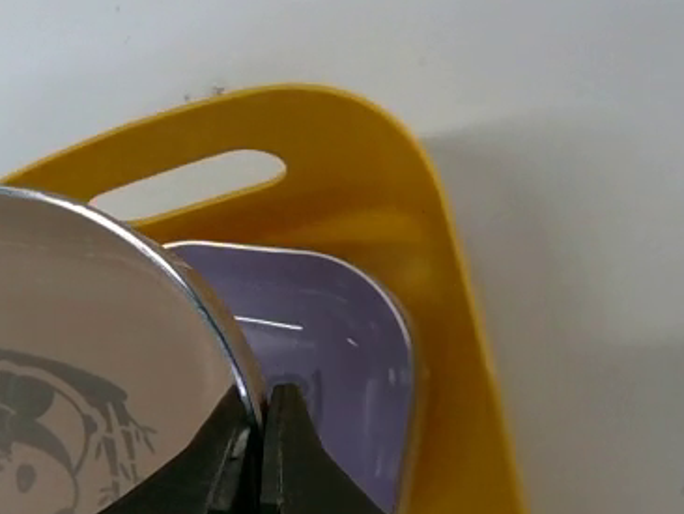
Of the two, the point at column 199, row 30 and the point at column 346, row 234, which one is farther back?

the point at column 199, row 30

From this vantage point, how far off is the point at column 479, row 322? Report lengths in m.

0.187 meters

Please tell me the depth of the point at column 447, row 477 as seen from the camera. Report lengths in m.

0.293 meters

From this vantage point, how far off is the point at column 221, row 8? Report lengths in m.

0.369 meters

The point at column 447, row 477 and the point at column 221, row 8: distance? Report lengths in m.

0.247 meters

